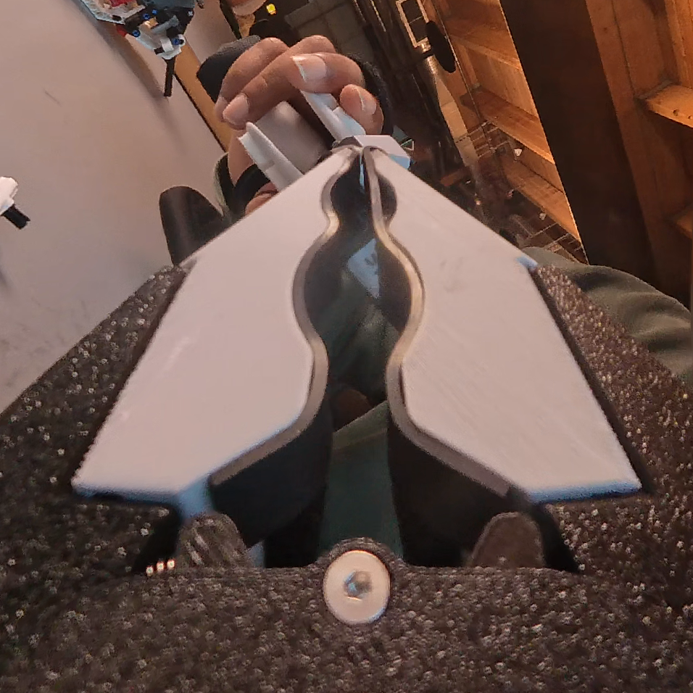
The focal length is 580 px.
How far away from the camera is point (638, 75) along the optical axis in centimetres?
408.4

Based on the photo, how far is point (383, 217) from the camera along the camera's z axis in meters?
0.118

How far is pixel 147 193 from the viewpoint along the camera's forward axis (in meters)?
0.379

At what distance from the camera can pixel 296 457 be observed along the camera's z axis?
0.074m

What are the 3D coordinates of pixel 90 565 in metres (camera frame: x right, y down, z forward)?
(-0.025, 0.020, 0.065)

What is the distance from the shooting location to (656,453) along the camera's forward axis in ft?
0.233

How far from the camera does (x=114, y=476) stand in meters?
0.071

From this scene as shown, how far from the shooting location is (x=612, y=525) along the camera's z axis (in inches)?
2.58

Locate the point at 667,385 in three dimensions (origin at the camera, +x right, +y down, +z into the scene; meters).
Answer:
(0.042, 0.004, 0.078)

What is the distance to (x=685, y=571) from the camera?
0.204 feet

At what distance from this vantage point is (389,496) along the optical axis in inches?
14.34

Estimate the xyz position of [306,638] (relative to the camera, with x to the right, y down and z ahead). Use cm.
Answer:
(-0.3, 2.3, 5.6)
